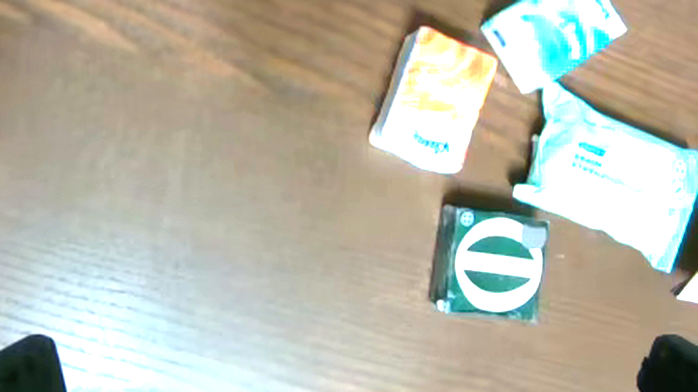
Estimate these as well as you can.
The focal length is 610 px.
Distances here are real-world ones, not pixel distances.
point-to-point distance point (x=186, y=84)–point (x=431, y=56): 14.2 cm
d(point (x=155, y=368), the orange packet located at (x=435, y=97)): 22.2 cm
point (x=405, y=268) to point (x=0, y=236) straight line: 23.0 cm
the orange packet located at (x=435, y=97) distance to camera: 34.8 cm
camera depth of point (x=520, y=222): 36.7 cm
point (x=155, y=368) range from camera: 34.6 cm
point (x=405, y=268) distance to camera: 37.8 cm
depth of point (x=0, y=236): 32.5 cm
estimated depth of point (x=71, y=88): 33.0 cm
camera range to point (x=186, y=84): 34.4 cm
